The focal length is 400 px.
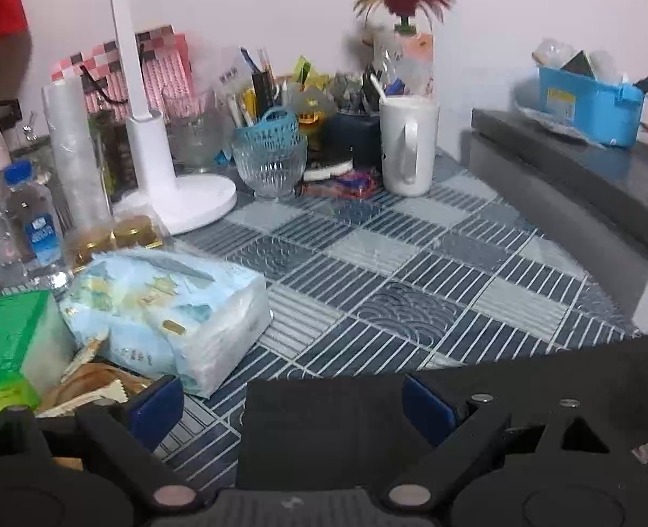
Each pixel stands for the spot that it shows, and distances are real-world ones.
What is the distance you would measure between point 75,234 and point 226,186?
220 mm

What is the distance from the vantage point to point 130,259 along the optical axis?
0.939ft

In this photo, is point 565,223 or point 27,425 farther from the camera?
point 565,223

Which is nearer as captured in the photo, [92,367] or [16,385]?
[16,385]

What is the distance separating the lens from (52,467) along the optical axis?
0.179 ft

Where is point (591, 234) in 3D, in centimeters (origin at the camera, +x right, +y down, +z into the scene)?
(38.4, -4.5, 48.2)

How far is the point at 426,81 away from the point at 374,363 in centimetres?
55.8

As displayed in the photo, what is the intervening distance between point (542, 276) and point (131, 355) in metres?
0.379

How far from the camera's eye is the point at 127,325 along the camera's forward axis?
25.6 centimetres

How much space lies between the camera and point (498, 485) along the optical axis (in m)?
0.059

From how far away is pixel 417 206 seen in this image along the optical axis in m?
0.506

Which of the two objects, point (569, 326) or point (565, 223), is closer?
point (569, 326)

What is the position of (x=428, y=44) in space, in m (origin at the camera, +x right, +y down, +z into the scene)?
(0.191, -0.386, 0.619)

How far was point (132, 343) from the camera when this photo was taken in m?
0.253

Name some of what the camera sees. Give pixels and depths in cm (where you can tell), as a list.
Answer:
- cut-glass bowl [270,168]
- flat black slab [322,422]: 19.4 cm
- pale blue tissue pack [176,319]: 24.2 cm
- small blue basket [270,125]: 55.6 cm
- white desk lamp [165,173]: 51.5 cm
- white mug [408,146]: 46.2 cm

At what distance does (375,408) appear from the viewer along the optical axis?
201 millimetres

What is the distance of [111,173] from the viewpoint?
1.794 feet

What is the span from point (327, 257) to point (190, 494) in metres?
0.353
